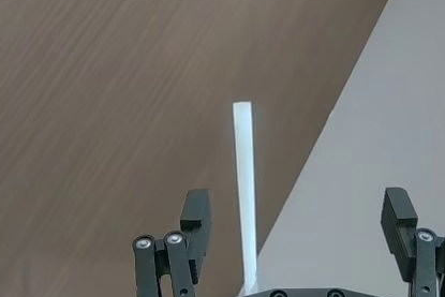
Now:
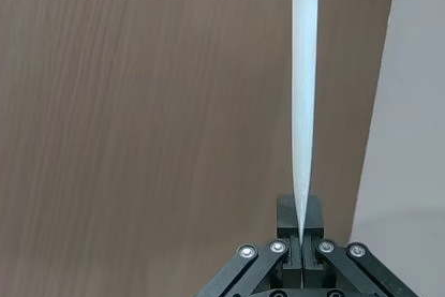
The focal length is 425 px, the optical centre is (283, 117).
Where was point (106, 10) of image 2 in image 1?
[89, 5]
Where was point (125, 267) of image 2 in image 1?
[5, 251]
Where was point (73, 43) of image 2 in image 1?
[47, 22]
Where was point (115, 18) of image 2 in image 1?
[93, 15]
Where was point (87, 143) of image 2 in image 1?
[21, 115]
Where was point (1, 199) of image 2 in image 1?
out of view
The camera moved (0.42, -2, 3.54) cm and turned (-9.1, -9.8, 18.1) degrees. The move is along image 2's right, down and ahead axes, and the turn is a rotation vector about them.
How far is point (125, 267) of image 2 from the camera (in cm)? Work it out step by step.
Same point in image 1: (5, 251)
Lens distortion: too large to triangulate
Estimated depth ≈ 36.6 cm
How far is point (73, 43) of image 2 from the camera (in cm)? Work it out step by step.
Same point in image 1: (47, 22)
Lens distortion: small
With the camera's turn undone = (47, 22) rotated by (9.1, 9.8, -18.1) degrees = (101, 25)
Disparity in x = 101 - 73 = 28 px
Pixels from centre = 101 - 283 = -182 px
Depth = (focal length · move right - pixels from centre · move ahead) / disparity = (425 · 0.42 - (-182) · 3.54) / 28 = (178.5 - (-644.28)) / 28 = 822.78 / 28 = 29.4 cm
